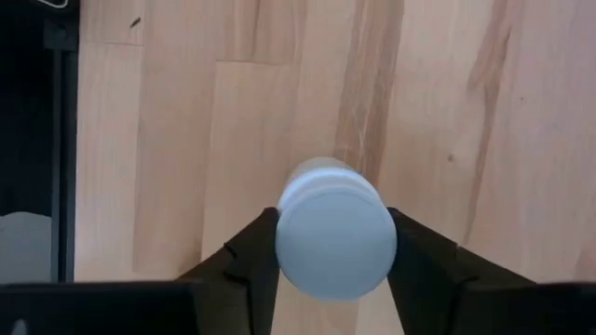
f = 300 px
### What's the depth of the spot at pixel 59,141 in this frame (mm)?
194 millimeters

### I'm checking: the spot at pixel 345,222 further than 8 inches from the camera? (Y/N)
N

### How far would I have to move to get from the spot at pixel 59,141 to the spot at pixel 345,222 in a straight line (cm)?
20.3 centimeters

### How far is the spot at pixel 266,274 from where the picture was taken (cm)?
7.7 centimeters

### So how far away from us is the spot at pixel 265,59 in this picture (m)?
0.160 meters

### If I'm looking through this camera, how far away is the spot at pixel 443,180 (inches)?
5.8 inches

